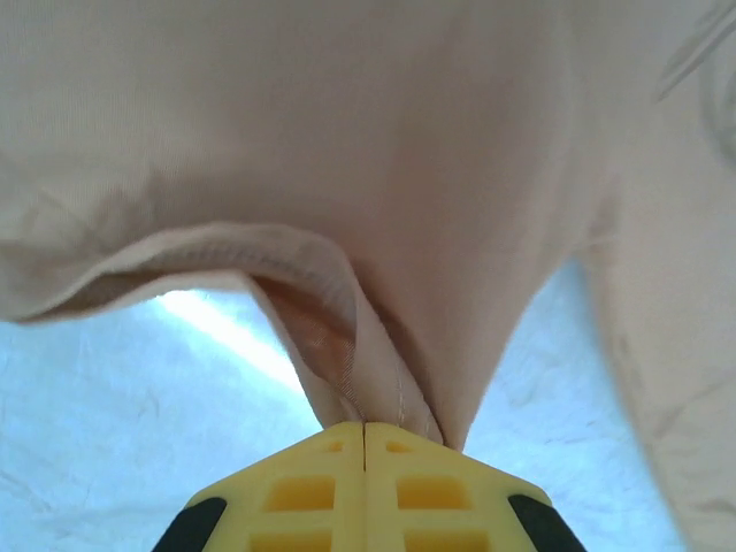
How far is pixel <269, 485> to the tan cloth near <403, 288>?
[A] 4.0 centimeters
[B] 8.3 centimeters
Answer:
B
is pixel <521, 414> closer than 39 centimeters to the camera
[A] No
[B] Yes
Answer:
B
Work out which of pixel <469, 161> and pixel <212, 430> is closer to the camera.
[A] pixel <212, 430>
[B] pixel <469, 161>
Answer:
B
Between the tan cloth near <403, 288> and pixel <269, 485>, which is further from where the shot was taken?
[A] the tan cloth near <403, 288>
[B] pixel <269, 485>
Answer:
A
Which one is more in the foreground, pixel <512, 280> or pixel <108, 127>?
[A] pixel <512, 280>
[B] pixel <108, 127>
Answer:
B
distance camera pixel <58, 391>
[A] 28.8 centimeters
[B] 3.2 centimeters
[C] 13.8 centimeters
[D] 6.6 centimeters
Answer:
C
